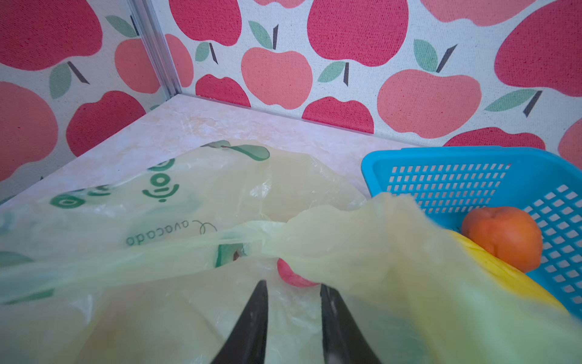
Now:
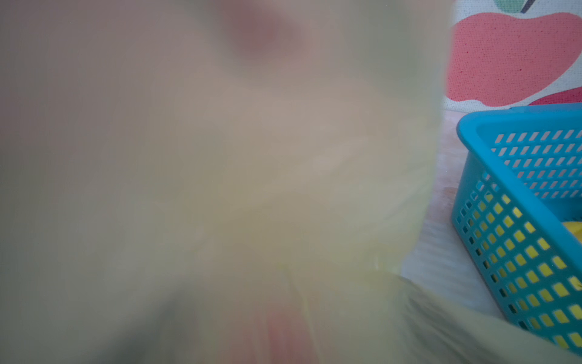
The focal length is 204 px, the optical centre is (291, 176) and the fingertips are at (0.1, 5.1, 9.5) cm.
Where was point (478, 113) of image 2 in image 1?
[377, 152]
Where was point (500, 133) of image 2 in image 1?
[394, 166]
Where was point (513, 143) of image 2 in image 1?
[405, 173]
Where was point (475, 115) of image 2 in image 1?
[375, 153]
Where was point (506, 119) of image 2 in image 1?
[398, 157]
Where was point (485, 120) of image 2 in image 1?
[382, 157]
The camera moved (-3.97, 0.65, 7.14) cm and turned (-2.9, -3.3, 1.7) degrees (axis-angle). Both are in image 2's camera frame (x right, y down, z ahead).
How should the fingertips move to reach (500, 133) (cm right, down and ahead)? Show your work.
In image 1: (394, 166)
Lens distortion: small
Without the rotation = (394, 166) rotated by (2.9, 3.3, -1.7) degrees = (409, 152)
Disparity in x = 409 - 500 = -91 px
Pixels from centre = 409 - 291 = 118 px
Depth = (focal length * move right - pixels from centre * move ahead) / disparity = (204 * (-3.97) - 118 * 7.14) / (-91) = (-809.88 - 842.52) / (-91) = -1652.4 / (-91) = 18.2 cm
Right of the camera ~ 18.7 cm
Down from the camera ~ -3.6 cm
Offset = (right, down, depth) - fingertips = (18.7, -3.6, 18.2) - (0.1, 5.1, 9.5) = (18.6, -8.7, 8.7) cm
If I closed now, would that point be between the fingertips? no
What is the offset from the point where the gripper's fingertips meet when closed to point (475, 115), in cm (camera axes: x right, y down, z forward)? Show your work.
In image 1: (375, 153)
Lens distortion: small
Without the rotation = (375, 153) rotated by (2.9, 3.3, -1.7) degrees = (389, 139)
Disparity in x = 389 - 475 = -86 px
Pixels from centre = 389 - 291 = 98 px
Depth = (focal length * move right - pixels from centre * move ahead) / disparity = (204 * (-3.97) - 98 * 7.14) / (-86) = (-809.88 - 699.72) / (-86) = -1509.6 / (-86) = 17.6 cm
Right of the camera ~ 15.9 cm
Down from the camera ~ -4.9 cm
Offset = (right, down, depth) - fingertips = (15.9, -4.9, 17.6) - (0.1, 5.1, 9.5) = (15.8, -10.0, 8.1) cm
If I closed now, would that point be between the fingertips? no
